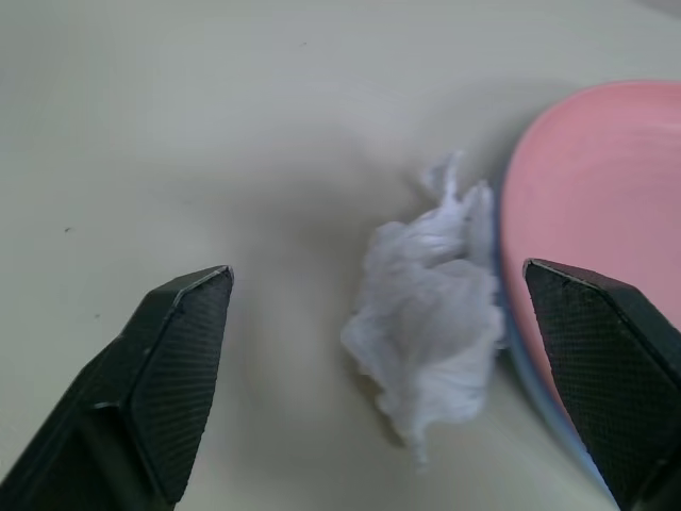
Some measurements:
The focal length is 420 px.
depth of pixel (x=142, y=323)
approx. 2.6 in
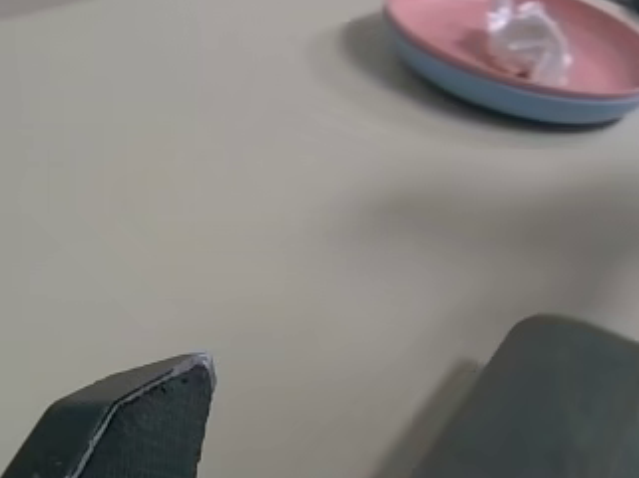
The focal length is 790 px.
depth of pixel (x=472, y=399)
approx. 9.4 in
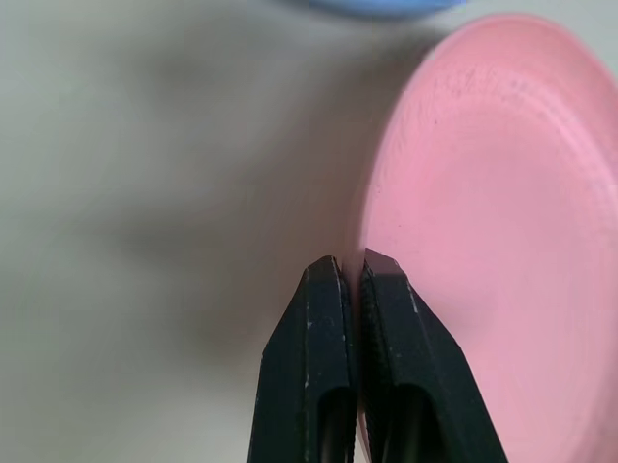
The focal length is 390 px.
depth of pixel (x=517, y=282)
approx. 6.0 in
